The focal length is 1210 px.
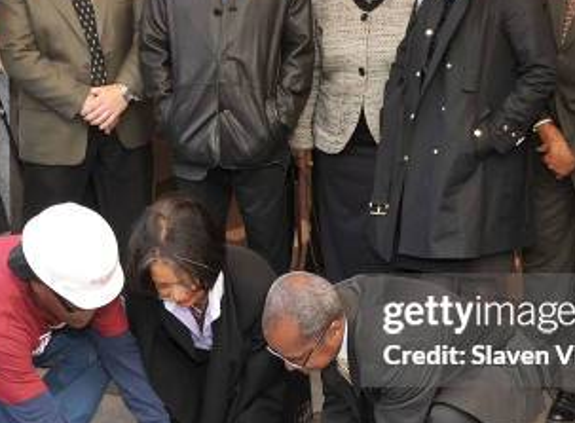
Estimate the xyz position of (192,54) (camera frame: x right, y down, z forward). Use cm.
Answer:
(-32, -53, 407)

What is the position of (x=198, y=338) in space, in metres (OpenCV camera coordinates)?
(-0.25, 0.36, 3.42)

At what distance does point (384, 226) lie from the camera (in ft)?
12.3

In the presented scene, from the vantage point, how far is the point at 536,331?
3941mm

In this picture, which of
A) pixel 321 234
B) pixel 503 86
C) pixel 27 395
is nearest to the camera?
pixel 27 395

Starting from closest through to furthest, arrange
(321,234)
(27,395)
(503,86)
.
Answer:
1. (27,395)
2. (503,86)
3. (321,234)

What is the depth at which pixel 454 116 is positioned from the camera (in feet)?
11.8

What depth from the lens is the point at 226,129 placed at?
403 cm

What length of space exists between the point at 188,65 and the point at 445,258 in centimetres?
111

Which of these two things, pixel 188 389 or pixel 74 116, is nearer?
pixel 188 389

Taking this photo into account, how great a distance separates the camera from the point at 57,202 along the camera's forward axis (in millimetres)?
4312

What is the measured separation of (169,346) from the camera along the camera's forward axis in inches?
137

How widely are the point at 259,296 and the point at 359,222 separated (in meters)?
0.92

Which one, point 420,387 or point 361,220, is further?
point 361,220

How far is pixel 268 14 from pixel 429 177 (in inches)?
33.4

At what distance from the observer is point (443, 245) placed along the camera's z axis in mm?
3629

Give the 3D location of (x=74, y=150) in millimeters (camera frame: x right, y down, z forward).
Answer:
(-753, -215, 4260)

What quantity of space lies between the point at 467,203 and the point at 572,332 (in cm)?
91

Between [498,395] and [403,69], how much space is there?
3.68ft

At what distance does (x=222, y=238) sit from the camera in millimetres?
3274

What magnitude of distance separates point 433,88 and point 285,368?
0.95m

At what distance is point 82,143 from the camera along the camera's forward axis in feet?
14.0
